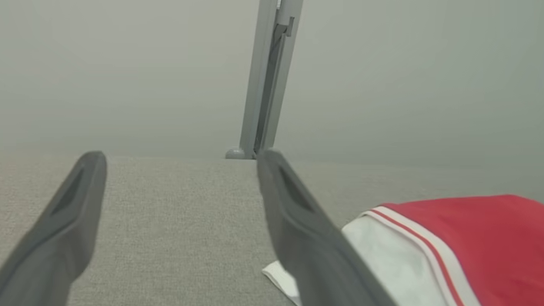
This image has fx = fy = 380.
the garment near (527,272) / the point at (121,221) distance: 291 mm
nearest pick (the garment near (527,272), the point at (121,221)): The garment near (527,272)
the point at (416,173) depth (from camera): 519 mm
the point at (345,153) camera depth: 836 mm
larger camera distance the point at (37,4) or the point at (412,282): The point at (37,4)
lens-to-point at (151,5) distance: 602 mm
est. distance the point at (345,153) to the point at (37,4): 655 mm
